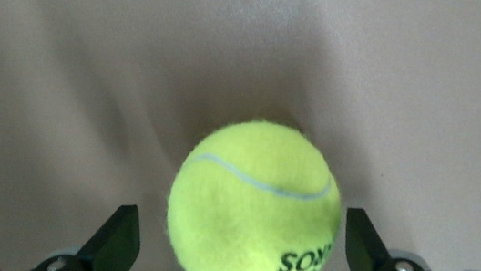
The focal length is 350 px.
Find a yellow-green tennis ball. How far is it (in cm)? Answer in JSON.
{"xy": [255, 210], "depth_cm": 10.6}
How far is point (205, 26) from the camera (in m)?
0.16
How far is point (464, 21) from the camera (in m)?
0.16
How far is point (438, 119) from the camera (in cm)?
16.9
